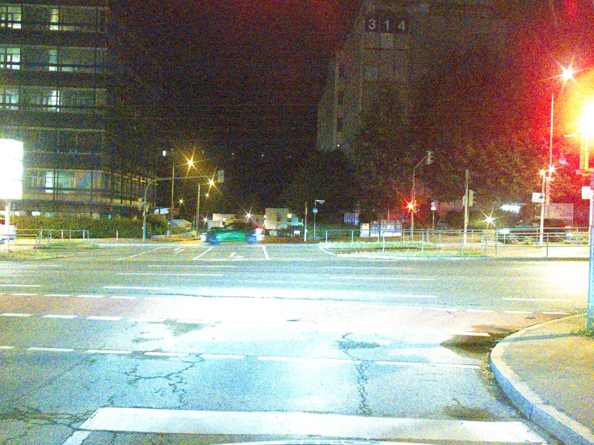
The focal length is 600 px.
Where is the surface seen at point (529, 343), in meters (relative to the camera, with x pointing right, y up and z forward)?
(3.11, -1.54, 8.00)

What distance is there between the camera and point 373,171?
51245mm

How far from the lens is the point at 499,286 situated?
604 inches

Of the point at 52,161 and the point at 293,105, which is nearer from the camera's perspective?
the point at 293,105

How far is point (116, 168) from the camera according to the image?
63.3m

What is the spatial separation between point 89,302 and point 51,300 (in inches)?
32.8

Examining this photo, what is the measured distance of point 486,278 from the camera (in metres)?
17.2

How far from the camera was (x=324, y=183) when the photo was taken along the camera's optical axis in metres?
58.2

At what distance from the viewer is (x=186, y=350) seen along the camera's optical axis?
7273 millimetres

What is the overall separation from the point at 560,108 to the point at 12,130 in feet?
166

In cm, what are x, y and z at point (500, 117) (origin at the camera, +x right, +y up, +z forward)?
(1802, 888, 5294)

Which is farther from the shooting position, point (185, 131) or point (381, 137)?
point (381, 137)

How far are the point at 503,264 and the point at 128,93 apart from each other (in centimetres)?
5173

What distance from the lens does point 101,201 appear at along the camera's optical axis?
5914 centimetres

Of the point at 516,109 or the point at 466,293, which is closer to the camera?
the point at 466,293

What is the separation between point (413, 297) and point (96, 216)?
51732 millimetres

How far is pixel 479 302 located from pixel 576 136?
4.59m

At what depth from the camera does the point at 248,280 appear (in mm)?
15710

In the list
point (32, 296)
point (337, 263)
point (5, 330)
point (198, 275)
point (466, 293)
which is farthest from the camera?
point (337, 263)

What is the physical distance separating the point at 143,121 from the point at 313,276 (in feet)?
191

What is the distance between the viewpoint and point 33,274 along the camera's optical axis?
56.4ft

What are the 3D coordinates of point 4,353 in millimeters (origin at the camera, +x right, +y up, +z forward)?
(-3302, -1407, 6801)

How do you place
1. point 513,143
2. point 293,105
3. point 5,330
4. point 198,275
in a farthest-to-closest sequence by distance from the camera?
1. point 513,143
2. point 293,105
3. point 198,275
4. point 5,330
